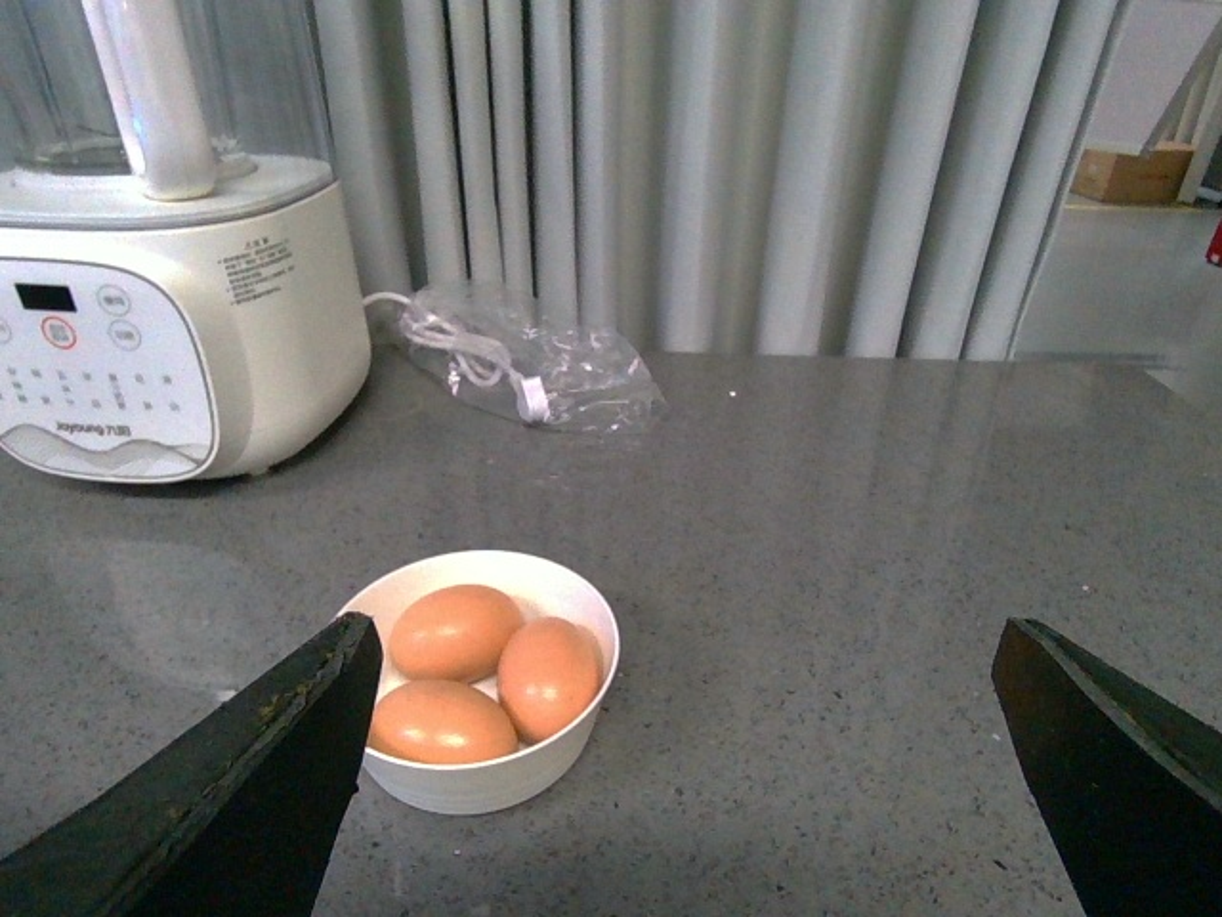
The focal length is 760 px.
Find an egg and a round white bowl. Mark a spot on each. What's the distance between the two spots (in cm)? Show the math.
Egg: at (451, 635), depth ≈ 32.0 cm
Round white bowl: at (545, 587), depth ≈ 35.0 cm
Difference in the image plane ≈ 4.0 cm
Depth difference = 35.0 - 32.0 = 3.0 cm
Straight-line distance = sqrt(difference in the image plane^2 + depth difference^2) = sqrt(4.0^2 + 3.0^2) = 5.0 cm
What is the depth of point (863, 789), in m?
0.302
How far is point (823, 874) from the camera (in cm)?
27.2
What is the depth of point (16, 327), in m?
0.407
